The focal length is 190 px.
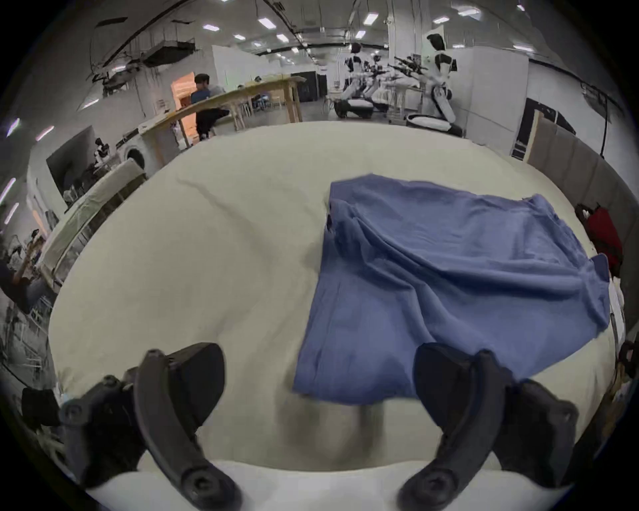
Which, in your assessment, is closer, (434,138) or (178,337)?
(178,337)

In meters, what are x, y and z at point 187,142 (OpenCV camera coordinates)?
(-1.812, -1.554, 1.863)

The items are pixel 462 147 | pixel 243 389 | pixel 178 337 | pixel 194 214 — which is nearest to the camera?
pixel 243 389

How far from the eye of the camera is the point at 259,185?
1.121 feet

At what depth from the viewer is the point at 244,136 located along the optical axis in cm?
74.2

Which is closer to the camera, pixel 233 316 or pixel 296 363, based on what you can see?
pixel 296 363

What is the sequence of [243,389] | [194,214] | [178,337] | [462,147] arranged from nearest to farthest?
[243,389] → [178,337] → [194,214] → [462,147]

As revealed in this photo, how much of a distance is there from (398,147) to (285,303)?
0.525m

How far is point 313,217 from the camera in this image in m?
0.258

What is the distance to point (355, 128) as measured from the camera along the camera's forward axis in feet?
2.066

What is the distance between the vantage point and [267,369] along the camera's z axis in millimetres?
135

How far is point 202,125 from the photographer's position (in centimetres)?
182.2

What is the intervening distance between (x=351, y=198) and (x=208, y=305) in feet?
0.735

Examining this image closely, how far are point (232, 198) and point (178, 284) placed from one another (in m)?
0.191

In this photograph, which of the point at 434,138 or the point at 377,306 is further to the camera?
the point at 434,138

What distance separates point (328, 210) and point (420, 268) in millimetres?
151

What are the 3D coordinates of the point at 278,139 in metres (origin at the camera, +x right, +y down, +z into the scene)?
(-0.147, -0.415, 0.583)

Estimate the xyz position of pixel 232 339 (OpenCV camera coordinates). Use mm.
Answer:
(-81, 77, 153)

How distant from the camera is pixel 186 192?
383 mm

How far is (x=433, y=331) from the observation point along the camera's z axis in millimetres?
126

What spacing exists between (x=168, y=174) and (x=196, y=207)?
1.667ft

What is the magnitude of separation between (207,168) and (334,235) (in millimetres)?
521

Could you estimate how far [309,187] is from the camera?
314 millimetres
